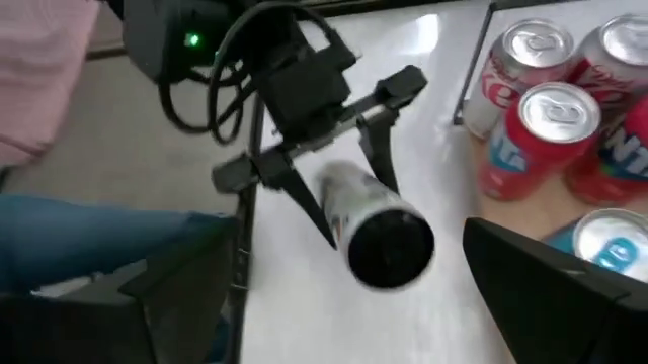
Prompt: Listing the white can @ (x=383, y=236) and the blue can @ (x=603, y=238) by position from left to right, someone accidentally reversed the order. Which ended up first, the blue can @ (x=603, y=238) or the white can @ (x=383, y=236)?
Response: The blue can.

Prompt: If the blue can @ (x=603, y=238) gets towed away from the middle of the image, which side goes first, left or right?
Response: Right.

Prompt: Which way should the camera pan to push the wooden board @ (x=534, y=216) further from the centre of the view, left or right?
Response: Left.

